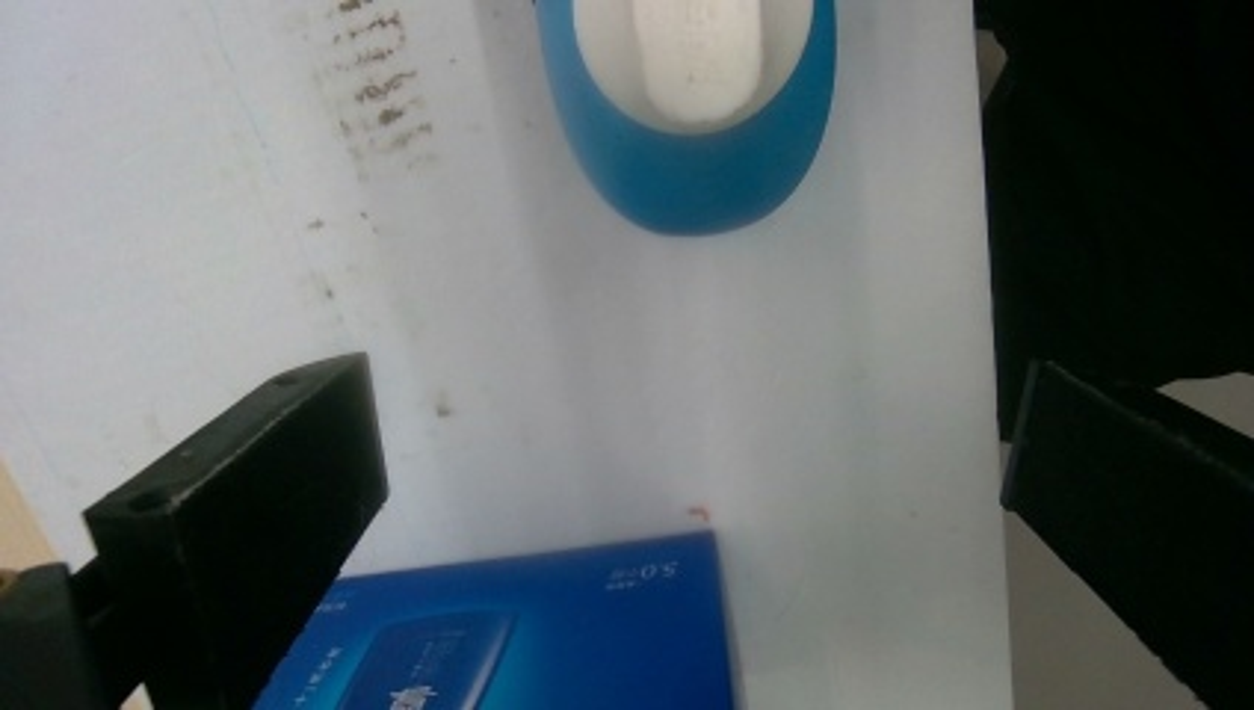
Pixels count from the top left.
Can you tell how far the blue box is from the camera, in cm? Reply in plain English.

The blue box lies at roughly 27.0 cm from the camera.

